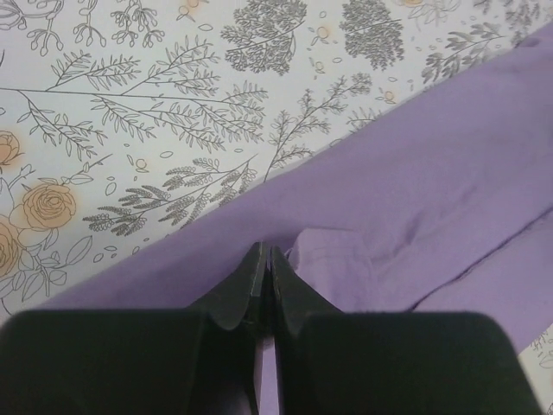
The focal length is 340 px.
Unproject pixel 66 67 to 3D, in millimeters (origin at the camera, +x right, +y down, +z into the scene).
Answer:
(-119, -84, 196)

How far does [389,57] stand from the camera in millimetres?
271

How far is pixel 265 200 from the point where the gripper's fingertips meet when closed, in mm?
79

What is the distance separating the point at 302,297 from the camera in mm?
87

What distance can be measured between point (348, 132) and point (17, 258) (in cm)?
23.0

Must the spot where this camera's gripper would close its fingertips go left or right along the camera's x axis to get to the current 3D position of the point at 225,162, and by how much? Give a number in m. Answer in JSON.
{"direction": "left", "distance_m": 0.028}

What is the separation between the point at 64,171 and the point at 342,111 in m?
0.193

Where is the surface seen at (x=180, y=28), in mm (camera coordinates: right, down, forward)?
(-58, -118, 218)

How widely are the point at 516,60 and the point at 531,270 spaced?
0.199 m

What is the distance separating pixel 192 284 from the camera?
21.2 cm

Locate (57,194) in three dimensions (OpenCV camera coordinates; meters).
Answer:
(-0.123, -0.010, 0.195)

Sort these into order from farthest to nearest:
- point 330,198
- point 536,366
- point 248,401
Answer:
point 536,366, point 330,198, point 248,401

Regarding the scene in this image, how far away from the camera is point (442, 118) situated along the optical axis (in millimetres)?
278

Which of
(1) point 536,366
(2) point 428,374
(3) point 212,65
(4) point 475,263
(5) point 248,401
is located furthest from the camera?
(1) point 536,366

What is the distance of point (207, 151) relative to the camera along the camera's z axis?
22.3 cm

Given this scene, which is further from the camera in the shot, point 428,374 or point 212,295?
point 212,295

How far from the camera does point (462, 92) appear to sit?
0.963 feet

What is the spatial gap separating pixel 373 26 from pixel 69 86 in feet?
0.735

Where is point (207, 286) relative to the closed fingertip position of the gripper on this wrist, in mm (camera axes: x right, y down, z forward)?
(-38, 30, 65)

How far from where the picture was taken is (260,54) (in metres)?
0.235

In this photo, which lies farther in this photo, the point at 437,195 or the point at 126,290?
the point at 437,195

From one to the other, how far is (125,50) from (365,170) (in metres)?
0.181

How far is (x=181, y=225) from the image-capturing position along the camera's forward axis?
214mm

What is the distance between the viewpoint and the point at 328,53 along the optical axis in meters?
0.253

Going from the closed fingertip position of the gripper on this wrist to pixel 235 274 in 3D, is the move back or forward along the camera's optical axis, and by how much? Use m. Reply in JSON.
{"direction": "back", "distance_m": 0.044}

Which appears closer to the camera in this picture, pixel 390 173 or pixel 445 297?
pixel 390 173

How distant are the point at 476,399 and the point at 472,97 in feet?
1.099
